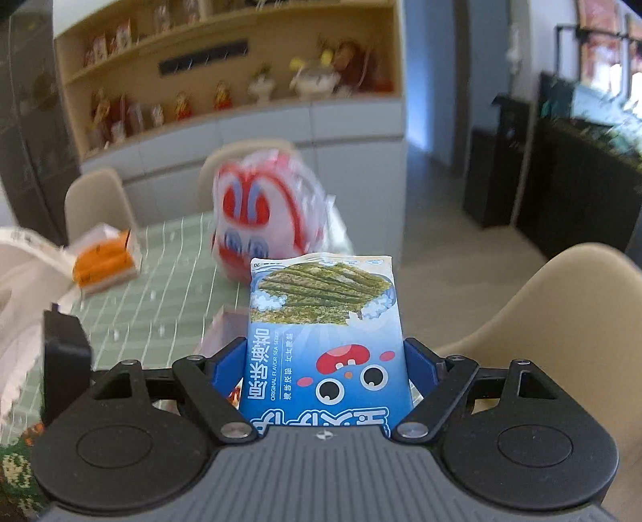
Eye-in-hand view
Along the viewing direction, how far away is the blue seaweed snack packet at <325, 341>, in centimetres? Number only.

12.1

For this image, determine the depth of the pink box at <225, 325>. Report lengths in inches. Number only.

14.6

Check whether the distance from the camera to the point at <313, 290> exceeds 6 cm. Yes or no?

yes

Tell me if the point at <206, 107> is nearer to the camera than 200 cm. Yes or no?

yes

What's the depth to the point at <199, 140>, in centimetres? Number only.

119.5

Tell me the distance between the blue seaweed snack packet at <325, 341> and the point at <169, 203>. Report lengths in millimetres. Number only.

1494

